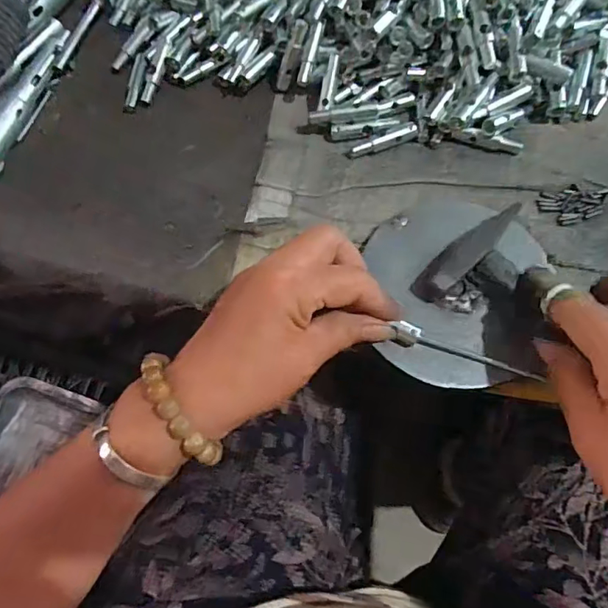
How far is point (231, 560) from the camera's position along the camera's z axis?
386 mm

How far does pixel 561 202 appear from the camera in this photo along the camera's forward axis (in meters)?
0.359

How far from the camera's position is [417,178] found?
0.372 meters

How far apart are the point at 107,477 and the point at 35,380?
1.577 feet

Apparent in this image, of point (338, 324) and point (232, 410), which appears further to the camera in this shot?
point (338, 324)

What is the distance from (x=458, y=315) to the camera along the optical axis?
0.325 meters

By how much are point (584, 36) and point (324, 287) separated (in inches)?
11.48

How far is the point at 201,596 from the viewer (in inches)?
14.86

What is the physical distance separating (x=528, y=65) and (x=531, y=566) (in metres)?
0.362

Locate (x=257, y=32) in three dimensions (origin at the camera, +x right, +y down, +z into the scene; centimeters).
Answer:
(-3.6, -20.8, 39.8)

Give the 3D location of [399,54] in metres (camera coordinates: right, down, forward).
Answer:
(0.069, -0.181, 0.376)

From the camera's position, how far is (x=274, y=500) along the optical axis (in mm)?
395

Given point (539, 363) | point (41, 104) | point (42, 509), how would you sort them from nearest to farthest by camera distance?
point (42, 509) → point (539, 363) → point (41, 104)

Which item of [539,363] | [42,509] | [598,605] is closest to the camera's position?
[42,509]

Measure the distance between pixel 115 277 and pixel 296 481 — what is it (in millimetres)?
202

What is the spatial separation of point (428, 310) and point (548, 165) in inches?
5.81

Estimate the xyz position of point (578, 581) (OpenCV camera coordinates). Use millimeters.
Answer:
(193, 196, 366)

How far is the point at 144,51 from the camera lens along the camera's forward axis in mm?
414

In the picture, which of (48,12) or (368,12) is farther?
(48,12)

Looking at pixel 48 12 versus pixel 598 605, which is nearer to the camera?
pixel 598 605

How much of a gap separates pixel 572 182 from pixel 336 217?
0.167 meters

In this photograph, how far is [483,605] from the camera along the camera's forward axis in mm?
390

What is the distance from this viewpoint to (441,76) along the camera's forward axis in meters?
0.381
